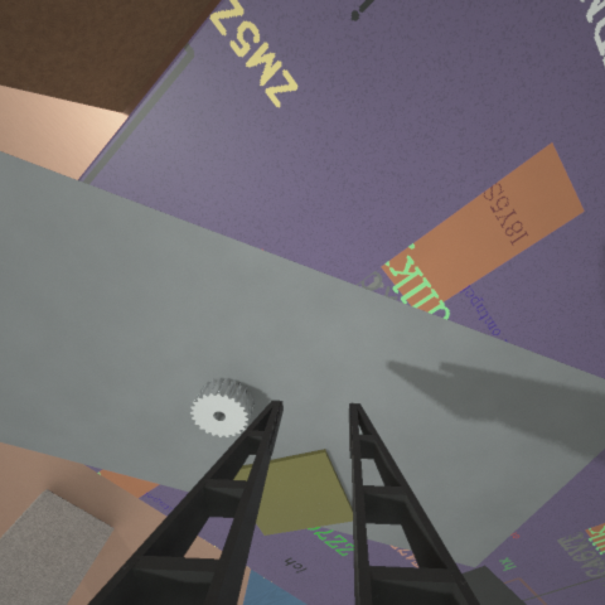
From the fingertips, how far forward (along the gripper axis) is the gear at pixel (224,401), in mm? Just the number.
59
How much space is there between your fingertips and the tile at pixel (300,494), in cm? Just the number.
19.1
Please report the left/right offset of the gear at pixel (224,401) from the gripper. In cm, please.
left: 7.2
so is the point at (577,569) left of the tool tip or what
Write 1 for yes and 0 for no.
0
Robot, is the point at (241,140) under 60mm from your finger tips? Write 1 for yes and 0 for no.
0
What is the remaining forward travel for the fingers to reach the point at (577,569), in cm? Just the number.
8.5
